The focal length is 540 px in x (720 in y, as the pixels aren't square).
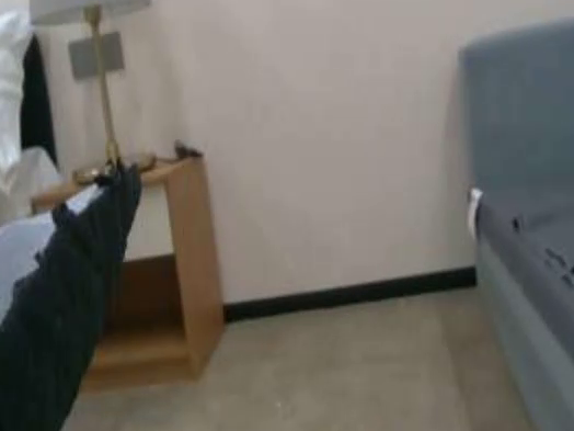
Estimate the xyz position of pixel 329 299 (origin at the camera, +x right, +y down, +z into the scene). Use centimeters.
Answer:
(14.0, 20.5, 173.9)

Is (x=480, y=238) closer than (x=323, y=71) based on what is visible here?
Yes

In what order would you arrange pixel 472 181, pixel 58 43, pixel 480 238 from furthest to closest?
pixel 58 43, pixel 472 181, pixel 480 238

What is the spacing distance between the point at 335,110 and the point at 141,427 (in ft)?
2.854

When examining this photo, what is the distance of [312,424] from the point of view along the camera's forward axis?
1206 mm

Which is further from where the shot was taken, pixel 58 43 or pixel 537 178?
pixel 58 43

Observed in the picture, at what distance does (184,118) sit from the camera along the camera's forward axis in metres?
1.731

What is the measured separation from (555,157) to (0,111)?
1565 millimetres

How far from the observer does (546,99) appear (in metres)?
1.392

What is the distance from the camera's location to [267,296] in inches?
69.74

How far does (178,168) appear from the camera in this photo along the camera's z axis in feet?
4.942

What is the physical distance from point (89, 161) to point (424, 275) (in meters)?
1.128

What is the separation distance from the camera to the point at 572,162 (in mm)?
1380

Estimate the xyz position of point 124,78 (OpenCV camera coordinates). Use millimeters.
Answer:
(-521, -332, 1739)

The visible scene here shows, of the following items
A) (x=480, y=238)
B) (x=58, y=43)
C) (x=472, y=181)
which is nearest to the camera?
(x=480, y=238)

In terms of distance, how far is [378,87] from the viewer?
162.5cm

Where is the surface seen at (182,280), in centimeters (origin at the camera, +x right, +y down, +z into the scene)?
(-28.0, 13.1, 146.7)

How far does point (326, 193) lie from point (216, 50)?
485 mm

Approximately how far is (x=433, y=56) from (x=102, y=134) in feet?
3.523

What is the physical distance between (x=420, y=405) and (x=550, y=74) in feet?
2.476

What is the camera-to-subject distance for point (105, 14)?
5.561 ft

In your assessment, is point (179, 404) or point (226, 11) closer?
point (179, 404)

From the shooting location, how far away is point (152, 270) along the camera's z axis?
1727 millimetres
